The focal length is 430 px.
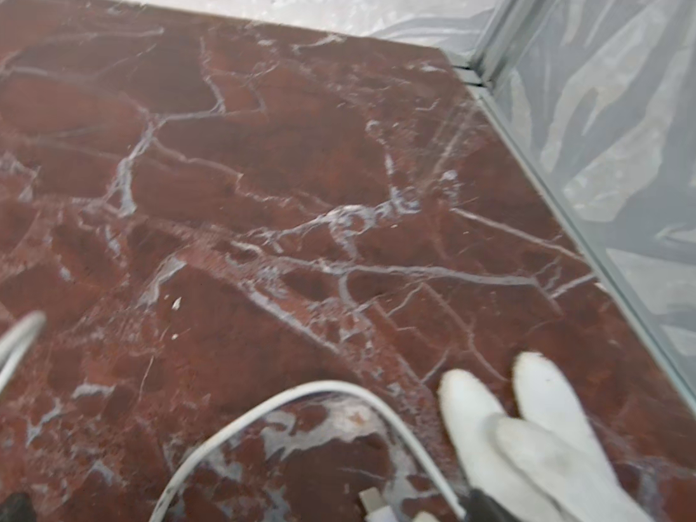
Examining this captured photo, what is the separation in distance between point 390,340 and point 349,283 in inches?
1.32

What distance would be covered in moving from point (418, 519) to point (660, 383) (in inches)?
6.47

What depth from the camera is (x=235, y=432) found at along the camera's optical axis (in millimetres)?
144

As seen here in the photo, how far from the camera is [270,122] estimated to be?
0.286m

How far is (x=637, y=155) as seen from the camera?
0.385 m

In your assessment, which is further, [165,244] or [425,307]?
[425,307]

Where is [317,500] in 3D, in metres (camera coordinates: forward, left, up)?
(0.156, 0.012, -0.081)

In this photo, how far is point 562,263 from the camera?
29.5 centimetres

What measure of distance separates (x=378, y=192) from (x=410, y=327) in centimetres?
9.0

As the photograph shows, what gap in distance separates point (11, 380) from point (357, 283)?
160 millimetres

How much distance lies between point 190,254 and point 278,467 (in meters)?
0.099

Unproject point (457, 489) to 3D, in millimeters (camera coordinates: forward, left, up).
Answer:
(180, -40, -83)

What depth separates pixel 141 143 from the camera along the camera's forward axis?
0.232 m

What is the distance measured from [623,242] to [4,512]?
1.385 ft

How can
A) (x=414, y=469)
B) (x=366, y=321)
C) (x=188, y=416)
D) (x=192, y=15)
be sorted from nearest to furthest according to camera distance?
(x=188, y=416)
(x=414, y=469)
(x=366, y=321)
(x=192, y=15)

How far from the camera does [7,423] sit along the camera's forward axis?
12.7cm

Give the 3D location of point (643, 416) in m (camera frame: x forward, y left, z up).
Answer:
(0.239, -0.133, -0.069)

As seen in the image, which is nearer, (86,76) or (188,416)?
(188,416)

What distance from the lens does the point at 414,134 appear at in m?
0.334

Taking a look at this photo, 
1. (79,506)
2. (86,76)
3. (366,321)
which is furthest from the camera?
(86,76)

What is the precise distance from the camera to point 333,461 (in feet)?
0.546

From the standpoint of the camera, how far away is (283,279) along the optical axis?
0.691 ft
